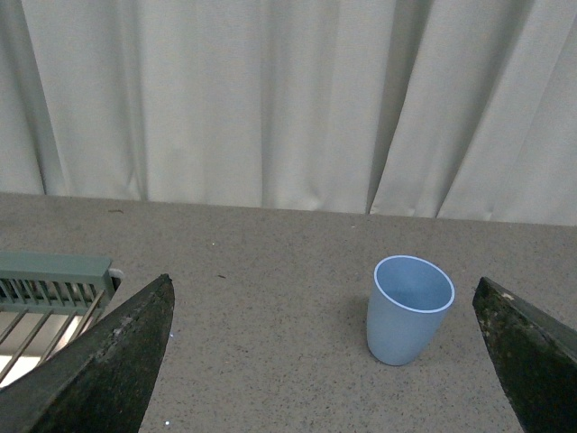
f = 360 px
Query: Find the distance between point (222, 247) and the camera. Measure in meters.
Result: 0.55 m
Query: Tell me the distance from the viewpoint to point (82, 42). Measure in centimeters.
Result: 51 cm
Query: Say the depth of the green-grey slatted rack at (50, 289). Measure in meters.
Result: 0.49 m
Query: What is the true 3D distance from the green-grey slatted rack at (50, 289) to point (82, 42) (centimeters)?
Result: 35 cm
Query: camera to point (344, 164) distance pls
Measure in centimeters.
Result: 61 cm
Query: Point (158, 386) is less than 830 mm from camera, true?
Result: yes
